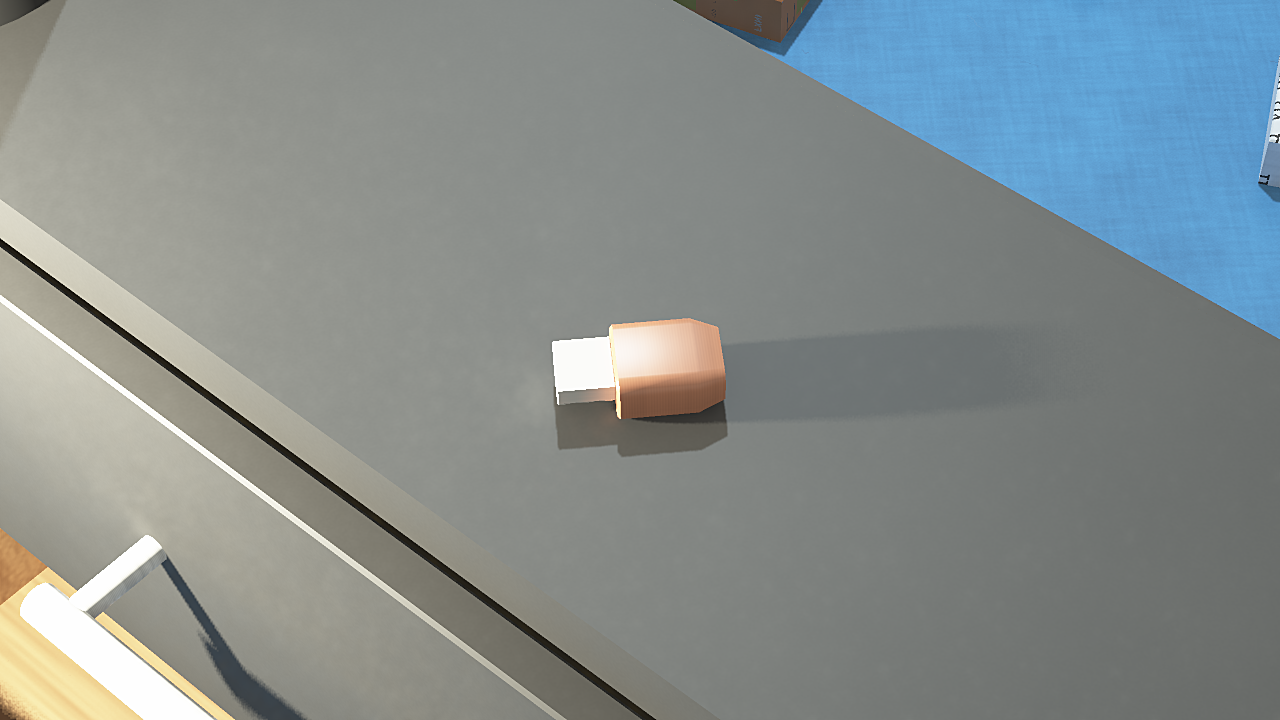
> The plug at (644,368): less than 100 centimeters from camera?
A. No B. Yes
B
> Which of the surface at (916,689) and the surface at (427,174) is the camera farther from?
A. the surface at (427,174) B. the surface at (916,689)
A
> Depth of the surface at (768,346) from the viewer?
A. 52.4 centimeters B. 94.0 centimeters C. 168.6 centimeters
A
> Which sits in front relative to the camera, the surface at (794,568) or the surface at (790,23)?
A. the surface at (790,23) B. the surface at (794,568)
B
> Find the depth of the surface at (401,595).
A. 90.8 centimeters B. 50.6 centimeters
B
> How far is the surface at (941,297) from where the picture was taken?
A. 12.4 centimeters B. 53.3 centimeters C. 6.0 centimeters D. 25.7 centimeters
B
